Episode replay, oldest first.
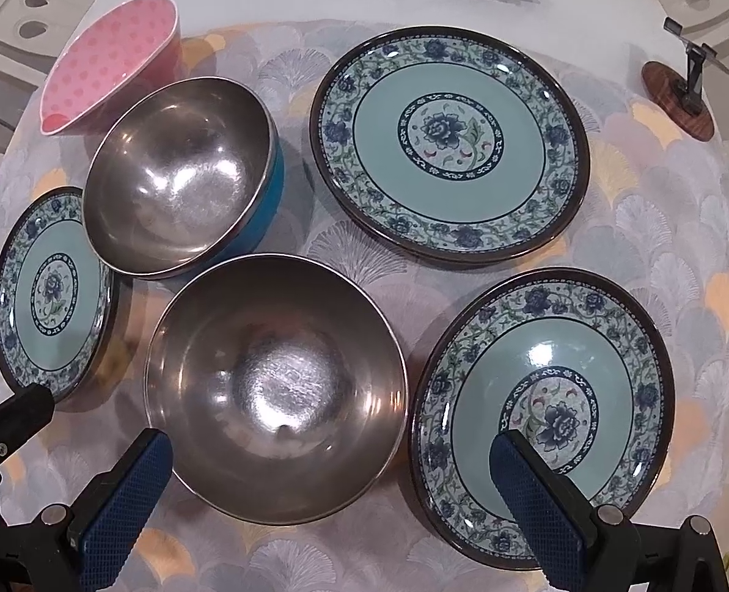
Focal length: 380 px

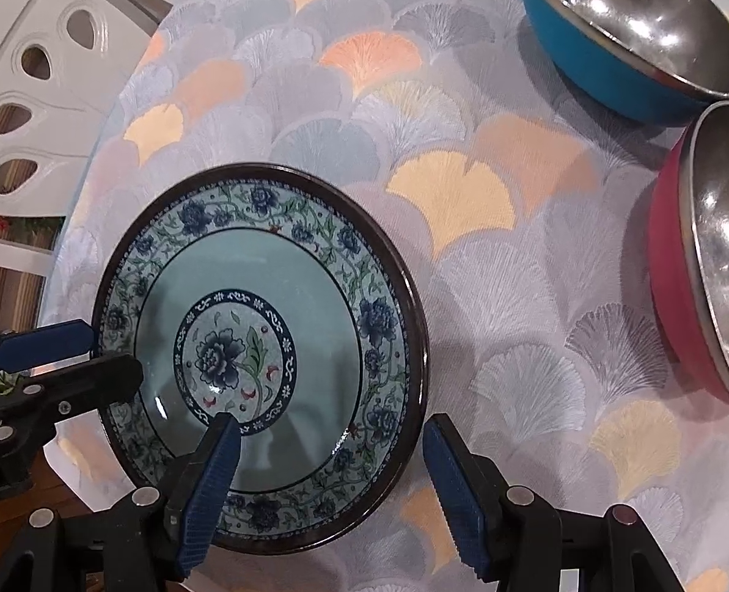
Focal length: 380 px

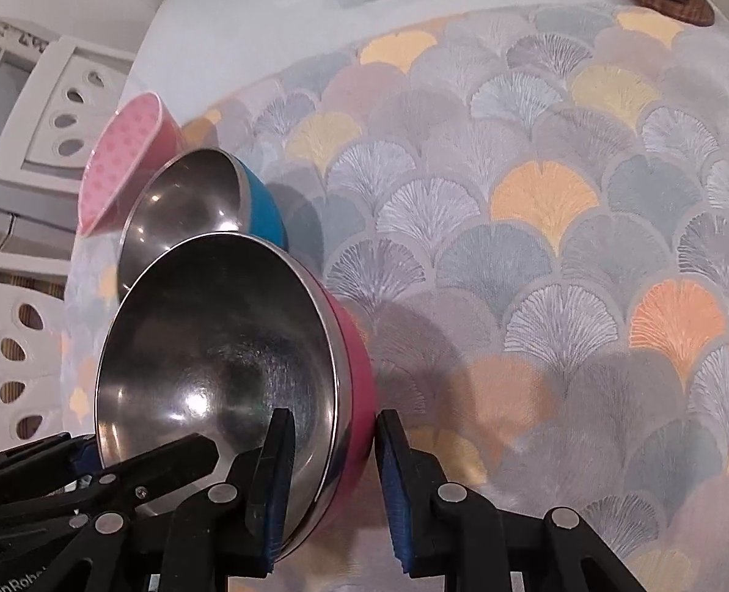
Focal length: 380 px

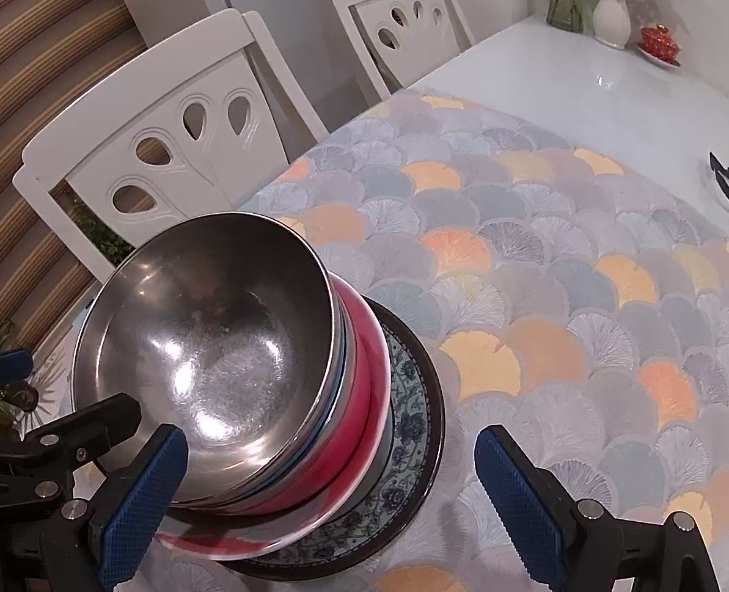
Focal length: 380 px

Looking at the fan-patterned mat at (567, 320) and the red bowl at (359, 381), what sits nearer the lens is the red bowl.
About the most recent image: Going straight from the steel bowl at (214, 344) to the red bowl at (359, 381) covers 7 centimeters.
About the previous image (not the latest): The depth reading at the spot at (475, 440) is 16 centimeters.
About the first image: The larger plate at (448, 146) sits 22 centimeters from the camera.
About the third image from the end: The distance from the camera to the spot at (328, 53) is 17 centimeters.
